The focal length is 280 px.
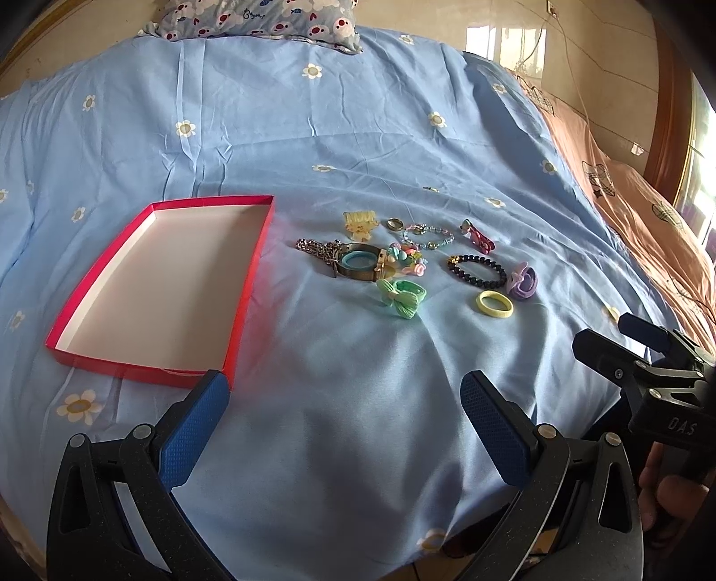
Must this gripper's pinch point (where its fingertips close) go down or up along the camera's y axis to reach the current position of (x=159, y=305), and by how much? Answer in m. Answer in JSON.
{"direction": "up", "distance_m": 0.024}

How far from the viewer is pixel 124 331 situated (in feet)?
0.666

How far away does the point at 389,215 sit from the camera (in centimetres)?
37.1

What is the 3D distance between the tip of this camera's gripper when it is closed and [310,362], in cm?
6.6

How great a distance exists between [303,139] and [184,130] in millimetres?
269

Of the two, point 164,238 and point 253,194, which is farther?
point 253,194

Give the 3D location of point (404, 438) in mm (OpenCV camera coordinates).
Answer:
(36, 89, 151)

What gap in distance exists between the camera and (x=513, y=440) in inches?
2.48

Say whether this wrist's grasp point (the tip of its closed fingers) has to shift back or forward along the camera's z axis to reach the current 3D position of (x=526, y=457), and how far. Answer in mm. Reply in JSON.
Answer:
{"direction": "back", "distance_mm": 75}

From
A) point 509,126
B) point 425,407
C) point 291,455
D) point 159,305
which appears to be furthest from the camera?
point 509,126

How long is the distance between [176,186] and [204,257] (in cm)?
29.4

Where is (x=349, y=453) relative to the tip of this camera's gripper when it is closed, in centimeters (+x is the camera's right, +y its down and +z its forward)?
(0.3, 5.9, 1.3)

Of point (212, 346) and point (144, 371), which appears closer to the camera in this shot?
point (144, 371)

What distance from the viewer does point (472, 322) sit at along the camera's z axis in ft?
0.729

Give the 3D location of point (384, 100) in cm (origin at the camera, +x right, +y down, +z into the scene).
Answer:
(9.4, -46.8, 54.2)

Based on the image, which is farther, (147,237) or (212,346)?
(147,237)

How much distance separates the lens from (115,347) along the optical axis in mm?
188

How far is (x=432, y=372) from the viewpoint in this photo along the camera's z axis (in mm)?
182

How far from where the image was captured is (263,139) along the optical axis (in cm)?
51.2

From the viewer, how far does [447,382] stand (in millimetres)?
176

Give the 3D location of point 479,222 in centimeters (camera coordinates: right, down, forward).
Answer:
(20.0, -10.8, 36.9)

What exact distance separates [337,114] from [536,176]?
51.5cm

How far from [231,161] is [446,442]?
591mm

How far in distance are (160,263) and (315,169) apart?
1.099ft

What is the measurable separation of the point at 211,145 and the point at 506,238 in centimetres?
58.6

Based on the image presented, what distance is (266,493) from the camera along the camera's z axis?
125mm

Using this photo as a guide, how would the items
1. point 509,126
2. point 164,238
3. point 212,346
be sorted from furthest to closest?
point 509,126, point 164,238, point 212,346
